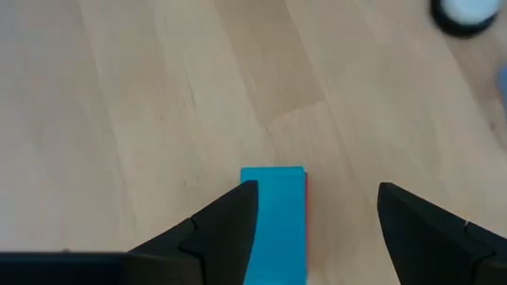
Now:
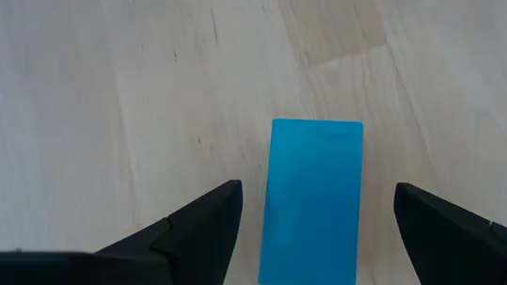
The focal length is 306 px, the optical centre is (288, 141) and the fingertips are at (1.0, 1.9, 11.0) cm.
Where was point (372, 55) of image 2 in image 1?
[314, 110]
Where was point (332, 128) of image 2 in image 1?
[284, 172]
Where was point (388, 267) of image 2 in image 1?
[335, 267]
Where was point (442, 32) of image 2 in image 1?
[364, 90]
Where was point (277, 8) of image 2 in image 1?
[240, 76]
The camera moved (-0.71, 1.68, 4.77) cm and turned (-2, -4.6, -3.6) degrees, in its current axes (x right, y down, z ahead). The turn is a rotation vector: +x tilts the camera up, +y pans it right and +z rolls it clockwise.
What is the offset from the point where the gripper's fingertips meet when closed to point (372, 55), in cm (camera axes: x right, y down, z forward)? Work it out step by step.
Match in image 1: (314, 110)
Lens distortion: small
Without the rotation = (314, 110) rotated by (2, 4.6, 3.6) degrees = (341, 101)
Parallax in y = 101 - 55 = 46 px
Pixels from centre = 101 - 141 = -40 px
Depth = (focal length × move down - pixels from centre × move ahead) / parallax = (306 × 1.68 - (-40) × 4.77) / 46 = (514.08 - (-190.8)) / 46 = 704.88 / 46 = 15.3 cm
Right of the camera = (x - centre x) × depth / focal length = (372 - 288) × 15.3 / 306 = 4.2 cm
Down from the camera = (y - centre y) × depth / focal length = (55 - 141) × 15.3 / 306 = -4.3 cm
Offset = (right, down, depth) - fingertips = (4.2, -4.3, 15.3) - (1.0, 1.9, 11.0) = (3.2, -6.2, 4.3) cm
Would closing now pinch that exact spot? no
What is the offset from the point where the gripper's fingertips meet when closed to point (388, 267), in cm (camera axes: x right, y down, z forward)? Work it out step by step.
Match in image 1: (335, 267)
Lens distortion: small
Without the rotation = (335, 267) rotated by (2, 4.6, 3.6) degrees = (352, 260)
Parallax in x = 352 - 388 = -36 px
Pixels from centre = 352 - 288 = 64 px
Depth = (focal length × move right - pixels from centre × move ahead) / parallax = (306 × (-0.71) - 64 × 4.77) / (-36) = (-217.26 - 305.28) / (-36) = -522.54 / (-36) = 14.5 cm
Right of the camera = (x - centre x) × depth / focal length = (388 - 288) × 14.5 / 306 = 4.7 cm
Down from the camera = (y - centre y) × depth / focal length = (267 - 141) × 14.5 / 306 = 6.0 cm
Offset = (right, down, depth) - fingertips = (4.7, 6.0, 14.5) - (1.0, 1.9, 11.0) = (3.7, 4.1, 3.5) cm
Would closing now pinch that exact spot? no
